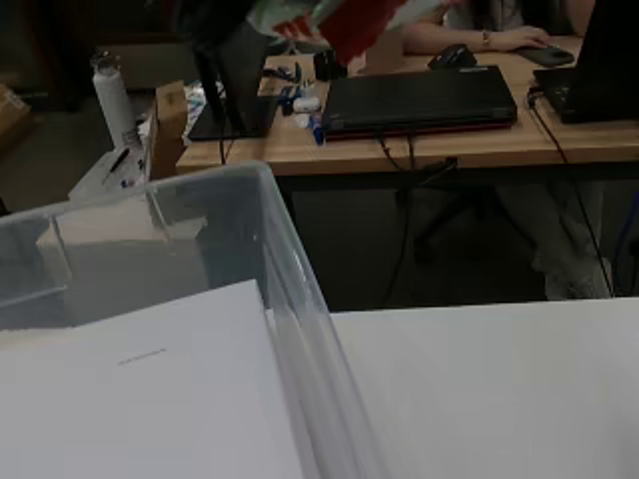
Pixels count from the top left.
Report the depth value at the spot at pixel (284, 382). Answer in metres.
I'd say 0.401 m.

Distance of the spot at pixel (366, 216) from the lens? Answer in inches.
Somewhere near 86.0 in.

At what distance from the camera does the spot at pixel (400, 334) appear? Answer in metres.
0.619 m from the camera.

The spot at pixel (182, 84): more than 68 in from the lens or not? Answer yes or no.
No

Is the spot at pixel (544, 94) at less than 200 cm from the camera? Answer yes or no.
Yes

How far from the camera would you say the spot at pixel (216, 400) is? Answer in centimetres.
It's roughly 38.9 cm from the lens.

